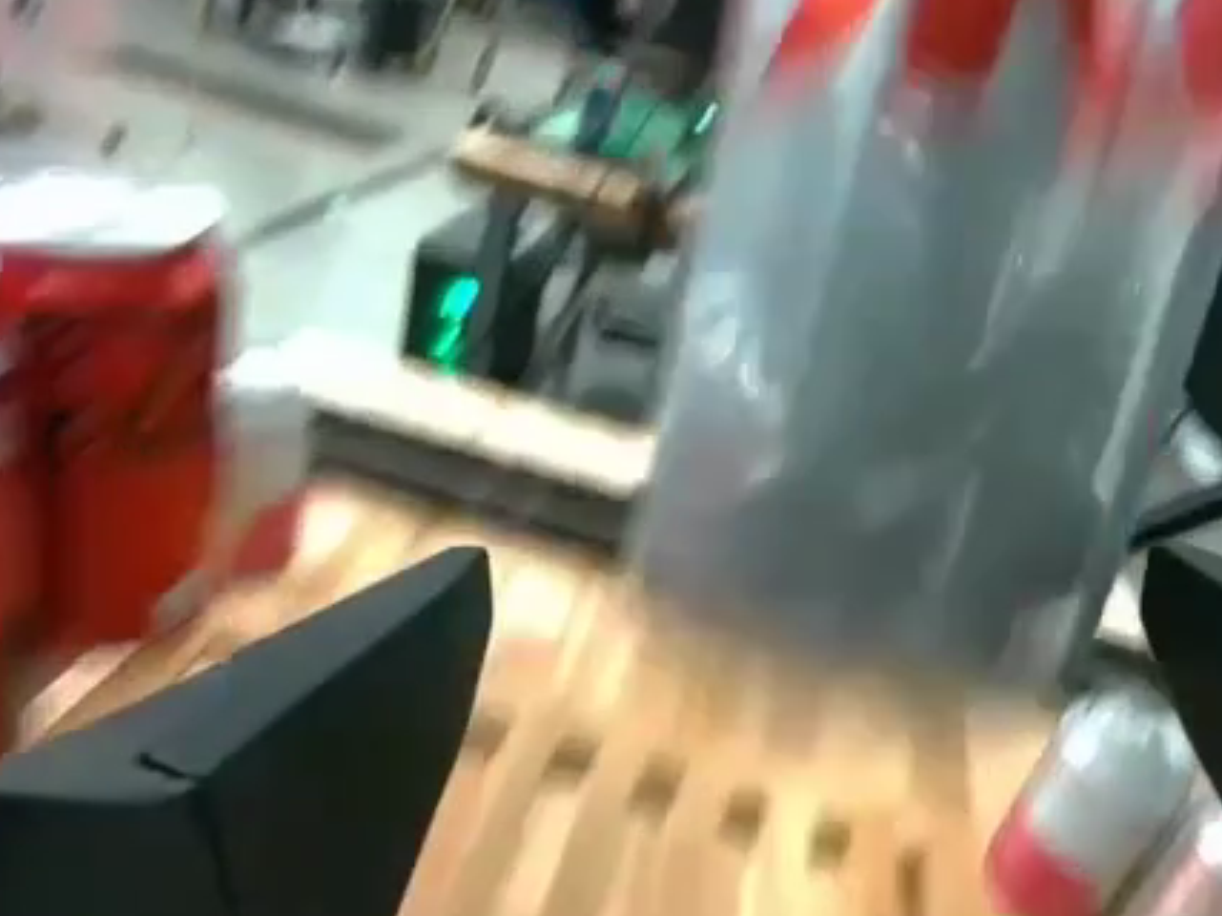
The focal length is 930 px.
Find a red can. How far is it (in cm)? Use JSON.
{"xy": [95, 236], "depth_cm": 21.1}
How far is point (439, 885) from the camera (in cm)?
23.1
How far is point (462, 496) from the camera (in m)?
0.66
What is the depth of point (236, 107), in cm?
401.8
